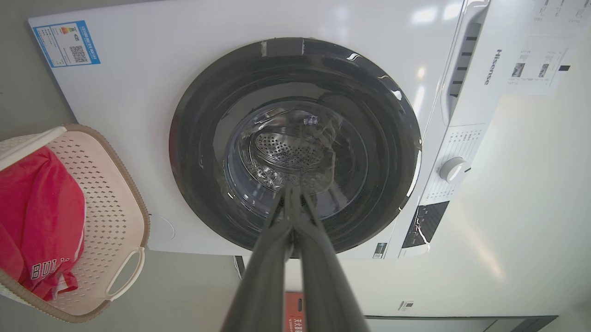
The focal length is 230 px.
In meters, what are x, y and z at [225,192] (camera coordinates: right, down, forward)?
(-0.175, 0.045, 0.562)

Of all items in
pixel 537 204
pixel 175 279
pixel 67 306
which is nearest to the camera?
pixel 67 306

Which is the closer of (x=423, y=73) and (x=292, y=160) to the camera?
(x=423, y=73)

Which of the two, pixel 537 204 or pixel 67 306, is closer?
pixel 67 306

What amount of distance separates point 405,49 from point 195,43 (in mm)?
375

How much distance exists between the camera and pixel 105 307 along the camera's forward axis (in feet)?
1.345

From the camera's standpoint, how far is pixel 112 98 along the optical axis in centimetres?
46.5

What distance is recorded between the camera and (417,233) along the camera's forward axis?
64.5 cm

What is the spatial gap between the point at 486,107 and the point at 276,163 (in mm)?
466

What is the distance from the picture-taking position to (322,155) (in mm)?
538

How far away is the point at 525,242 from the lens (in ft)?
2.408

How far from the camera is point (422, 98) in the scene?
1.429ft

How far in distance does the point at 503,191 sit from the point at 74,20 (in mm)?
1089

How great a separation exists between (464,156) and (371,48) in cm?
32.8

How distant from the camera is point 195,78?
0.413 m

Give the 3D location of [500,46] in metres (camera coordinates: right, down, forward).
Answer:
(0.370, -0.231, 0.388)

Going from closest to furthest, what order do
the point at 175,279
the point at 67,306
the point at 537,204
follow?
the point at 67,306
the point at 537,204
the point at 175,279

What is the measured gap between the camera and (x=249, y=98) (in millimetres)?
442

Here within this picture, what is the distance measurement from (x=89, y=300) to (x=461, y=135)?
821 mm

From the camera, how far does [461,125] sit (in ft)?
1.528

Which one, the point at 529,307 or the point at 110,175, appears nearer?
the point at 110,175

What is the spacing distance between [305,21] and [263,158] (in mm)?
299

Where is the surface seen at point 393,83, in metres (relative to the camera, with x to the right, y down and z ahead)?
(0.179, -0.168, 0.412)
